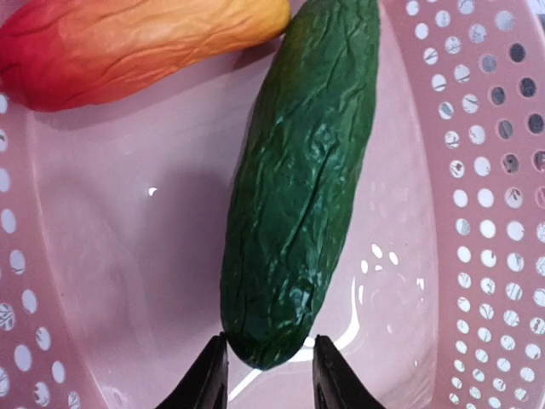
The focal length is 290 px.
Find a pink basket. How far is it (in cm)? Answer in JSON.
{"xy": [116, 191], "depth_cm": 10.4}
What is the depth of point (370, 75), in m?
0.084
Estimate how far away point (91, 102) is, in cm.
8.0
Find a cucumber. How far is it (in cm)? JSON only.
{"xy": [311, 123], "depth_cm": 8.0}
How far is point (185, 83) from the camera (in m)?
0.111
